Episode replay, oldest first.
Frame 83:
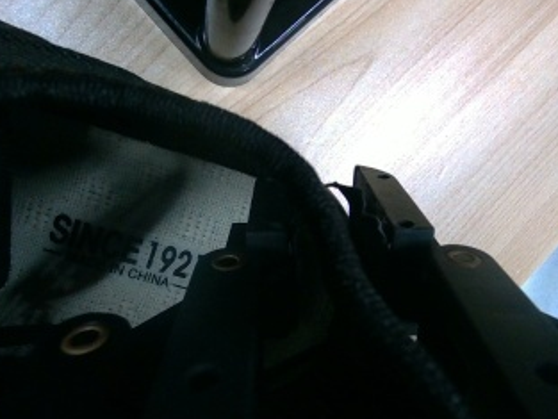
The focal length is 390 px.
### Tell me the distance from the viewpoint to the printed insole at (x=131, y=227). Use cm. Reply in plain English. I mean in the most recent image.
It's about 12cm away.

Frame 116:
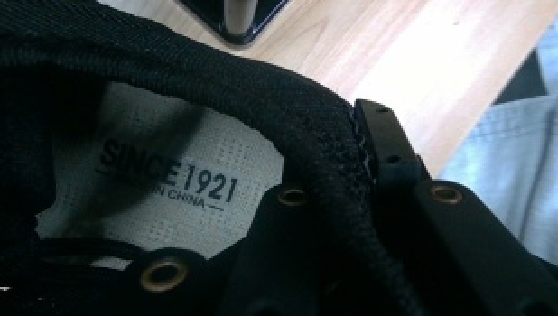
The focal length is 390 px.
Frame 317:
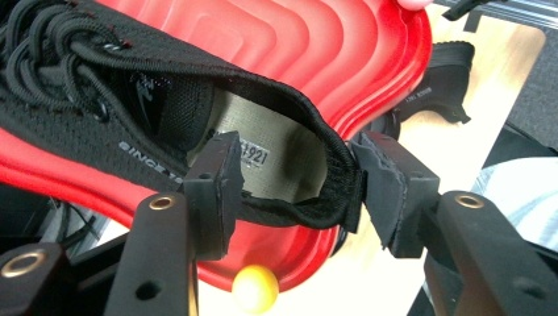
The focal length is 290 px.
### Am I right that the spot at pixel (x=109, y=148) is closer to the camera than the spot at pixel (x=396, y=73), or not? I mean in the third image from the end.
yes

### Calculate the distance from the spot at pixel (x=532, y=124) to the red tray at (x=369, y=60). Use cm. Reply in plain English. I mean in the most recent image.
Just about 113cm.

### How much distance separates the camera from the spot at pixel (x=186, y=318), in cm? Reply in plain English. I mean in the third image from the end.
Maybe 6cm.

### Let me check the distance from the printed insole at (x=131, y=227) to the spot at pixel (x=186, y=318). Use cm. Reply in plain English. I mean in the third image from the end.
I get 7cm.

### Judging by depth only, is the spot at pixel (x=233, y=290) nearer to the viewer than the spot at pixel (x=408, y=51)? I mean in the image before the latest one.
yes

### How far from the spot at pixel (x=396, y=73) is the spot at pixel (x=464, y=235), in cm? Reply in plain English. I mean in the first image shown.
Approximately 8cm.

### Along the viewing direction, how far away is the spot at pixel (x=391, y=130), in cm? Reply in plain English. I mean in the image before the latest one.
Around 10cm.

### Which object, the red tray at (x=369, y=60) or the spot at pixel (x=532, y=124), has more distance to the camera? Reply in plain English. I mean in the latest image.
The spot at pixel (x=532, y=124) is farther.

